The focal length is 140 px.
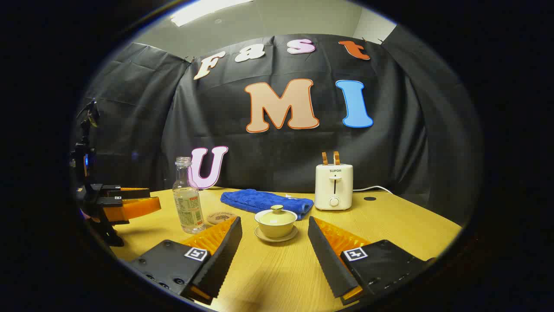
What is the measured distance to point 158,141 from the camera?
819mm

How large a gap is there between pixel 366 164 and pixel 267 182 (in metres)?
0.538

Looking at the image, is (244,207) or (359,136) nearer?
(244,207)

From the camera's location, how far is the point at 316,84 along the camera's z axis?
0.638 metres

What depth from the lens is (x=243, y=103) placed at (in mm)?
731

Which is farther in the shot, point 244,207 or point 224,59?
point 224,59

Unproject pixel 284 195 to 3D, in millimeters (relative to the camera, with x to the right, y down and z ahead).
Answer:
(35, 204, 681)

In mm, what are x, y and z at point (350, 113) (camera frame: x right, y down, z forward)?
(369, -265, 599)

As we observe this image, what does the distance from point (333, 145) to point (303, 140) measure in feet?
0.502

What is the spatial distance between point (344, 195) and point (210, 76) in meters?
1.196

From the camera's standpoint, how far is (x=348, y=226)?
0.289 meters

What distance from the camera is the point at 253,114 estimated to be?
0.714 meters

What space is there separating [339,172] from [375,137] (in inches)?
14.60

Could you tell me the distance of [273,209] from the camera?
0.882 feet

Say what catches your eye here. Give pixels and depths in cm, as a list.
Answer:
- white toaster [333,186]: 40.8 cm
- folded blue cloth [265,200]: 47.7 cm
- round coaster [220,217]: 35.9 cm
- lidded teacup [275,222]: 24.4 cm

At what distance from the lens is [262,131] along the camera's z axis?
71.6 centimetres

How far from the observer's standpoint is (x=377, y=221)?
0.886ft

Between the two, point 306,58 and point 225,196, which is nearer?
point 225,196
